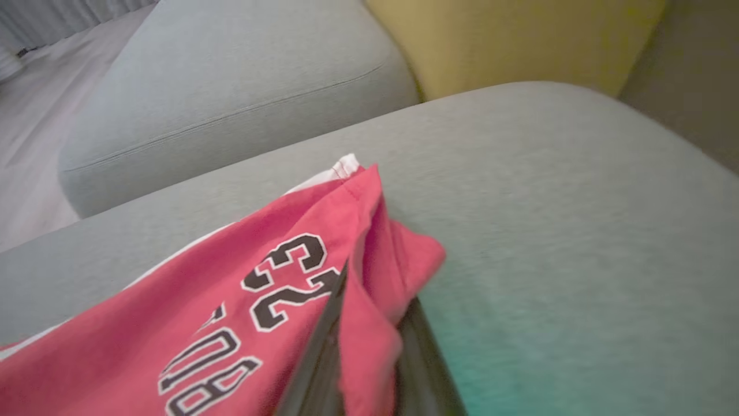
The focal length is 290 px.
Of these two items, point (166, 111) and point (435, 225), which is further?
point (166, 111)

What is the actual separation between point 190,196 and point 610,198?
11.64 inches

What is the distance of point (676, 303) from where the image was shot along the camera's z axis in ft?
0.421

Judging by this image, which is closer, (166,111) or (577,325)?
(577,325)

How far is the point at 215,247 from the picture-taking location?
0.151 meters

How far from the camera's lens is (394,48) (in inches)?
16.42

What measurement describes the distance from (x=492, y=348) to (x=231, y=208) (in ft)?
0.621

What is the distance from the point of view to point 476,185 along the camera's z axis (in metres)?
0.186

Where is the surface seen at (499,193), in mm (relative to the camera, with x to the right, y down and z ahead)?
(82, -24, 179)

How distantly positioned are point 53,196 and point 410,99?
4.132 feet

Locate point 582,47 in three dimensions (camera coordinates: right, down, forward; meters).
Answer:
(0.263, -0.228, 0.340)

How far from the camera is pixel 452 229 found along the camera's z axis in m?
0.166

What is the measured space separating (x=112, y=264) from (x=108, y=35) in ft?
10.014

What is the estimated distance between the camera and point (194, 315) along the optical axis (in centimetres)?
13.5

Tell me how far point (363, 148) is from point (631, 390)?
8.40 inches

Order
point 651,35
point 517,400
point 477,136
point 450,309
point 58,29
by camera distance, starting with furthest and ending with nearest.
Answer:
point 58,29 > point 651,35 > point 477,136 > point 450,309 > point 517,400

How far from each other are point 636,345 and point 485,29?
1.118 ft

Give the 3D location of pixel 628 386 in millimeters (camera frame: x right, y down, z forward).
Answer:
(106, 64, 112)

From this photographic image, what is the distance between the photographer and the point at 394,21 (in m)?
0.451

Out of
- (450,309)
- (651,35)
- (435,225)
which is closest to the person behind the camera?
(450,309)

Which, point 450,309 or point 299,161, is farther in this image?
point 299,161

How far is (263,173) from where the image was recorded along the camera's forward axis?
23.3cm

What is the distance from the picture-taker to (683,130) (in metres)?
0.379
